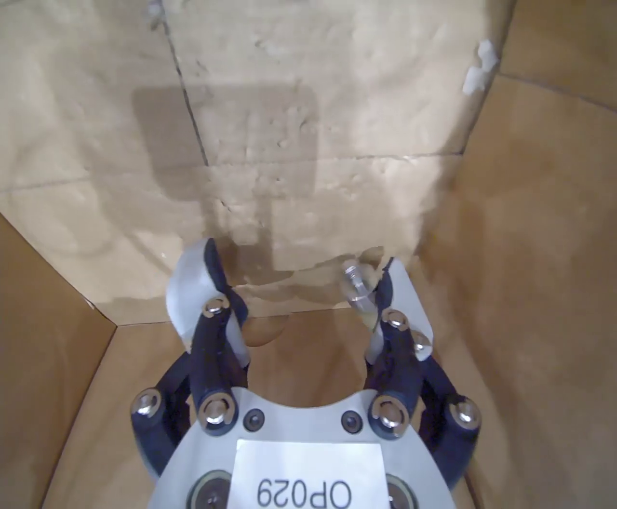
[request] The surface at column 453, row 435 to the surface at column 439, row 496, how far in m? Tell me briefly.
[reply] 0.022 m or so.
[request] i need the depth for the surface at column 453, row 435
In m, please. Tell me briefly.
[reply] It's about 0.066 m away.
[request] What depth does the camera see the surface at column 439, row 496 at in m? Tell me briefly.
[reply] It's roughly 0.049 m from the lens.
